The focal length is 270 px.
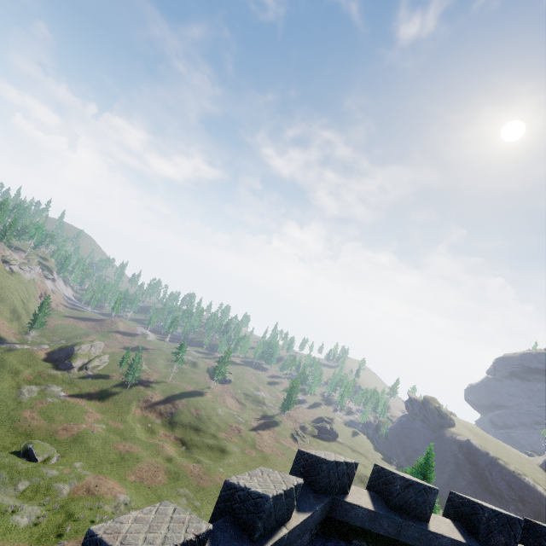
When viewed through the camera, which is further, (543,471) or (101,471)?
(543,471)

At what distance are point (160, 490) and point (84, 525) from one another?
14.5 meters

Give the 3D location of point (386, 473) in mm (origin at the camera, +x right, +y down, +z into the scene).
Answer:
(3725, 6544, 8930)

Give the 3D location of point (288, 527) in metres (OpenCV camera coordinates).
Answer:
(0.36, 5.74, 6.15)

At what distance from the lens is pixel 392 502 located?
8.30m

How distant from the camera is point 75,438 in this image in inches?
1778

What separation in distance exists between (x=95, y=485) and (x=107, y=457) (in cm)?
948

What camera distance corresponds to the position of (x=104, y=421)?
5409cm

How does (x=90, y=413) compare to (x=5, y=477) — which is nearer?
(x=5, y=477)

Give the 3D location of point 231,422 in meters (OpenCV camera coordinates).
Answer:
(-10.83, 39.18, 71.44)

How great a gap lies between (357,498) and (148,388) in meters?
75.6

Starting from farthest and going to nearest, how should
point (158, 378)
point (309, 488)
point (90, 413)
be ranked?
point (158, 378) > point (90, 413) > point (309, 488)

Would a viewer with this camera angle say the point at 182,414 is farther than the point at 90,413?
Yes

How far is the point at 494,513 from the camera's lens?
8523mm

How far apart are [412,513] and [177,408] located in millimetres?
72012

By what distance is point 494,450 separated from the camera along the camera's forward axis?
259 feet

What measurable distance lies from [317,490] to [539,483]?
3902 inches

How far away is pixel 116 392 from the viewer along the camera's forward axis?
64.5 meters

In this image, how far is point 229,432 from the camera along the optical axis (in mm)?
66375

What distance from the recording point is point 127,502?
34.3 metres

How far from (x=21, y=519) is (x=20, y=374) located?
4098cm

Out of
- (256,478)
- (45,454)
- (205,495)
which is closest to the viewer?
(256,478)

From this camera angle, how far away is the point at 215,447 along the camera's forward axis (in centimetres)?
5884
